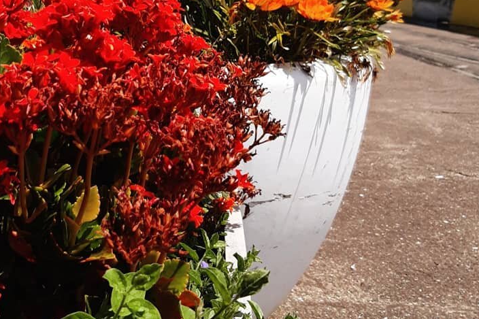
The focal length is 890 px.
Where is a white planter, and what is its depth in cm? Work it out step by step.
Position in the image: (303, 169)
Edges: (267, 312), (328, 64)
Size in the image = sqrt((328 - 267)^2 + (312 - 64)^2) = 255 px
True size ≈ 81.4 cm
Distance = focal length * true size / size in the image = 890 * 81.4 / 255 = 284.1 cm
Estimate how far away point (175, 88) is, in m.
2.33
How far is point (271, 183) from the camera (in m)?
2.78
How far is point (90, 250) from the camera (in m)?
2.30
